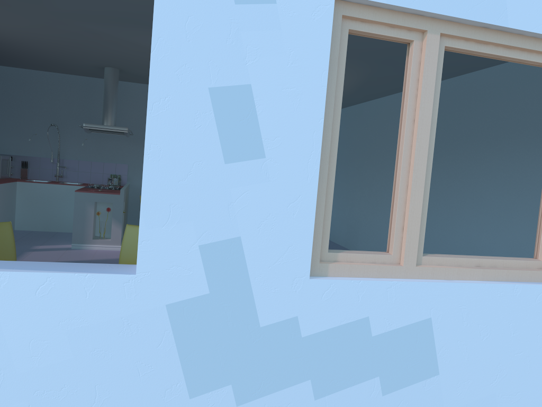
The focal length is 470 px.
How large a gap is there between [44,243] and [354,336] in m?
5.26

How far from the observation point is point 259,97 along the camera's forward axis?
2002 mm

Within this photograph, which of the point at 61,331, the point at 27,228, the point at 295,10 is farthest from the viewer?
the point at 27,228

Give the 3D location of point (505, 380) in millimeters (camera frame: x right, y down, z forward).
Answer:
(1228, 926, 2456)

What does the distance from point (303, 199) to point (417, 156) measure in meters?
0.63

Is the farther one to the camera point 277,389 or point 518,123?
point 518,123

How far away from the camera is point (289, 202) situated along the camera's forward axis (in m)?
2.07

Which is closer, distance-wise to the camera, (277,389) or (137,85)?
(277,389)

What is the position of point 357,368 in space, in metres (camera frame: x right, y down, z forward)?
(0.41, 0.78, 2.23)

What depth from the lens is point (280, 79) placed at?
2.02 metres

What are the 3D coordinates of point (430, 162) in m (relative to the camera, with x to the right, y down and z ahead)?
(0.79, -0.20, 2.33)

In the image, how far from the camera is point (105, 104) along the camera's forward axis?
22.3 feet

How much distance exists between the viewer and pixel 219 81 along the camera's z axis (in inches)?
76.9

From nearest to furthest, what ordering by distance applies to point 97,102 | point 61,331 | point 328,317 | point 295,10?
1. point 61,331
2. point 295,10
3. point 328,317
4. point 97,102

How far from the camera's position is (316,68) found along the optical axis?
2055 millimetres

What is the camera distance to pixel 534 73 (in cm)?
440

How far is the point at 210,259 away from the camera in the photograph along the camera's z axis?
6.58 ft

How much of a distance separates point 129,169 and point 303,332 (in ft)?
21.3

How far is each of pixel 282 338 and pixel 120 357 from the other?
696 mm

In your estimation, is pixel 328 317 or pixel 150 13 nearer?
pixel 328 317

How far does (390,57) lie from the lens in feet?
16.3

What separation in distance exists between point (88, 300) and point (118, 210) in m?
4.43

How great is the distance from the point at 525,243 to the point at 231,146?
10.7ft
